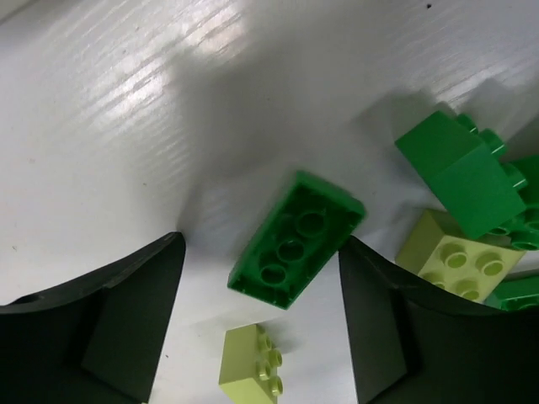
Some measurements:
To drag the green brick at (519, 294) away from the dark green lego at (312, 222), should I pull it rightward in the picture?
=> Yes
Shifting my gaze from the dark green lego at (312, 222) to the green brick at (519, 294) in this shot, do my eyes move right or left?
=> Right
